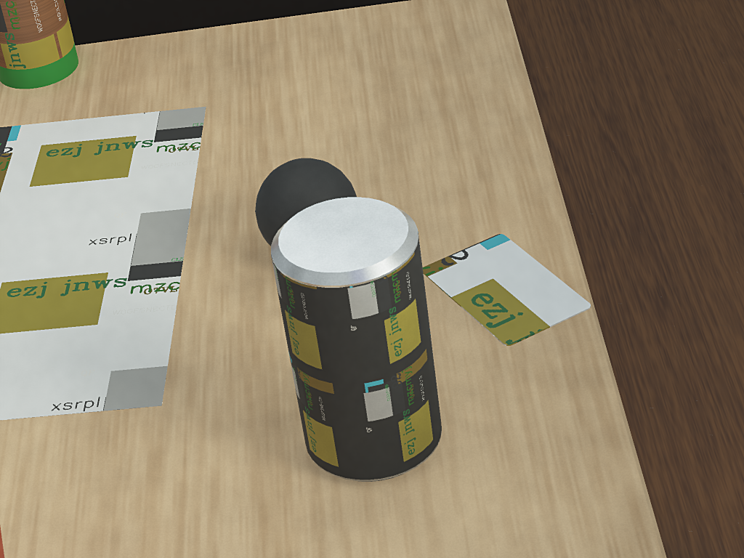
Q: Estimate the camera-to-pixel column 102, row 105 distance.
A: approximately 114.1 cm
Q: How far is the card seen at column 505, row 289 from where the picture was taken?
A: approximately 92.8 cm
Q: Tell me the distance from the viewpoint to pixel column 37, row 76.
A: approximately 116.6 cm
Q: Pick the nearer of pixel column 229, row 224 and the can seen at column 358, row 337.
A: the can seen at column 358, row 337
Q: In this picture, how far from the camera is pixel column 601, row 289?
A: approximately 215.6 cm
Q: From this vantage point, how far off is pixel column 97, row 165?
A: approximately 108.0 cm
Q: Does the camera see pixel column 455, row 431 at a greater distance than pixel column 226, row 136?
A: nope
